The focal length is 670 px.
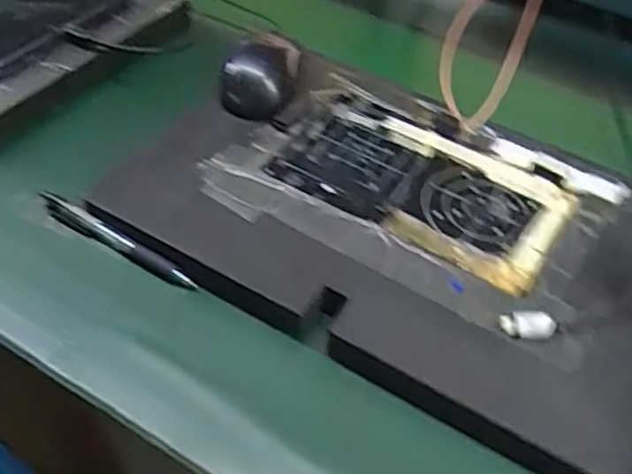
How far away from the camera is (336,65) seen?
60.3cm

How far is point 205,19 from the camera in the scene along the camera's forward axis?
663mm

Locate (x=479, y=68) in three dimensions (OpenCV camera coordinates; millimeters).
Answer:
(167, -172, 681)

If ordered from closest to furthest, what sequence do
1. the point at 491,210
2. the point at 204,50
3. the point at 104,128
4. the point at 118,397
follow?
the point at 118,397 → the point at 491,210 → the point at 104,128 → the point at 204,50

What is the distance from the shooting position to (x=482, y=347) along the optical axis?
40.5cm

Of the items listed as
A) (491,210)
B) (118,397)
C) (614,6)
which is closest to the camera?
(118,397)

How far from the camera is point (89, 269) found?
1.496ft

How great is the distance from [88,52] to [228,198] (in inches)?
8.31

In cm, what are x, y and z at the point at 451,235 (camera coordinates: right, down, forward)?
(9.4, -0.1, 46.7)

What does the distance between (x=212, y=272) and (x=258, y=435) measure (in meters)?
0.11

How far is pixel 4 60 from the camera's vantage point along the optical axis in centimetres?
54.6

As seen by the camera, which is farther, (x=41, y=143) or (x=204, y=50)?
(x=204, y=50)

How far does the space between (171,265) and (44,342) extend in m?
0.09

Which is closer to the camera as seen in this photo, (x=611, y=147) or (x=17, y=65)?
(x=17, y=65)

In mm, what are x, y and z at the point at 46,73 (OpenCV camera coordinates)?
(-226, -137, 560)

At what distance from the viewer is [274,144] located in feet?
1.69

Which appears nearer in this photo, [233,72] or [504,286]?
[504,286]

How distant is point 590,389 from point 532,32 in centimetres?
55.0

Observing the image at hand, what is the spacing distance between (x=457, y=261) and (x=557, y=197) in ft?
0.35

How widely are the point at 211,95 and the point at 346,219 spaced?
172 mm

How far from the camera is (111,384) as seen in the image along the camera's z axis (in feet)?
1.30

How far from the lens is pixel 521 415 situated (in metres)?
0.38

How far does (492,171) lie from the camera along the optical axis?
516 millimetres
